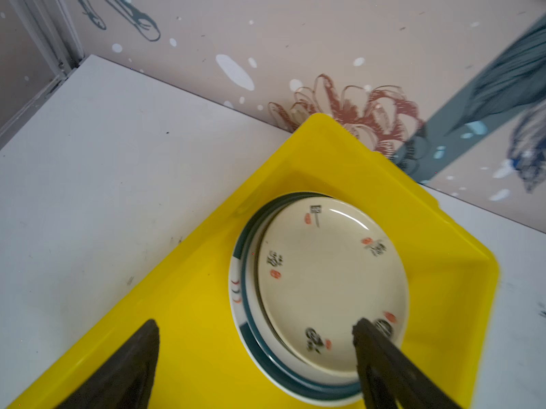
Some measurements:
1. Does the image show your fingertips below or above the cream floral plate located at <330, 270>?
below
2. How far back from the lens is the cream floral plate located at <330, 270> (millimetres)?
238
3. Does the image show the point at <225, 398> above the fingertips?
no
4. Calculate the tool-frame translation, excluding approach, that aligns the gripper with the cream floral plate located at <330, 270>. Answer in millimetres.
78 to the right and 81 down
